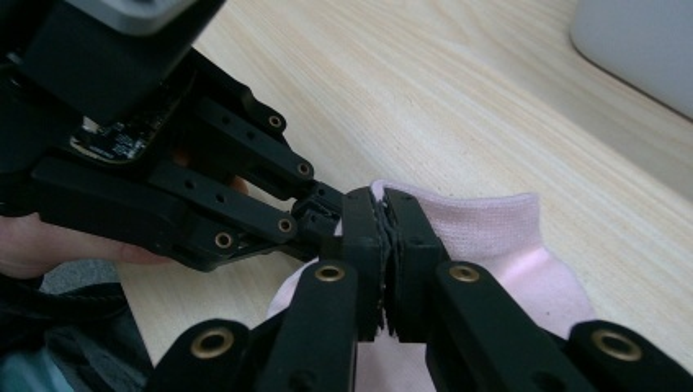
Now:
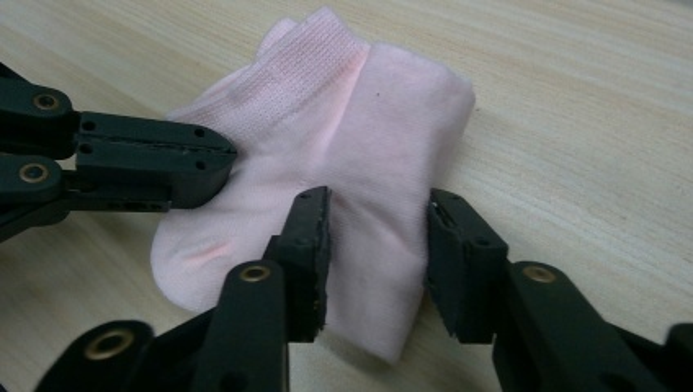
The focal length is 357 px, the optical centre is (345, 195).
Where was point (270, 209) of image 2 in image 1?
hidden
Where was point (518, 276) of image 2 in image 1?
on the gripper
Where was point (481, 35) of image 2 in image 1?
[650, 265]
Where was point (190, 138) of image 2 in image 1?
moved
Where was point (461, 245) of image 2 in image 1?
on the gripper
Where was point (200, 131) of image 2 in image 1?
moved
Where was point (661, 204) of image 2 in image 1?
out of view
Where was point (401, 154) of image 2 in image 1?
hidden
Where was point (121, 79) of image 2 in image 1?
[324, 175]
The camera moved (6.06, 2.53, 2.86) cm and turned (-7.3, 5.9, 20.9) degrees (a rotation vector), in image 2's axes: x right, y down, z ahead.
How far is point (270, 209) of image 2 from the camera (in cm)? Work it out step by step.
Match in image 1: hidden, so can't triangulate
Estimated depth ≈ 9.8 cm
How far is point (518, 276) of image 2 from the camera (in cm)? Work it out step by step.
Match in image 1: it moves with the camera, so can't triangulate
Estimated depth ≈ 6.1 cm
